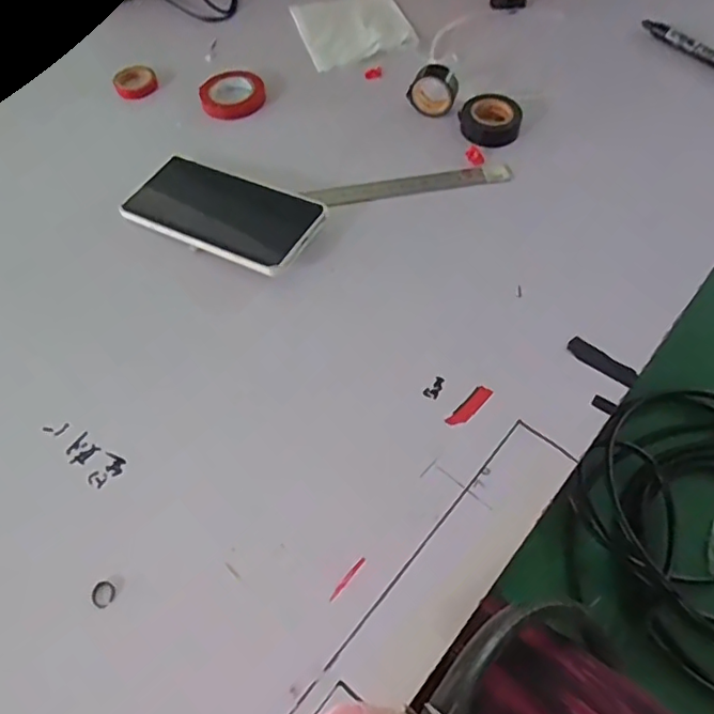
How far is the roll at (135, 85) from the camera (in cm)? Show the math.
Opposite edges: (112, 82), (158, 82)
Actual size ≈ 4.5 cm
Size in the image = 158 − 112 = 46 px
Focal length ≈ 620 px
Distance from the camera = focal length × actual size ÷ size in the image = 620 × 4.5 ÷ 46 = 60.7 cm
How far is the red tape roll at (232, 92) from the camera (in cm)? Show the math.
Opposite edges: (198, 95), (266, 95)
Actual size ≈ 6.5 cm
Size in the image = 266 − 198 = 68 px
Distance from the camera = focal length × actual size ÷ size in the image = 620 × 6.5 ÷ 68 = 59.3 cm
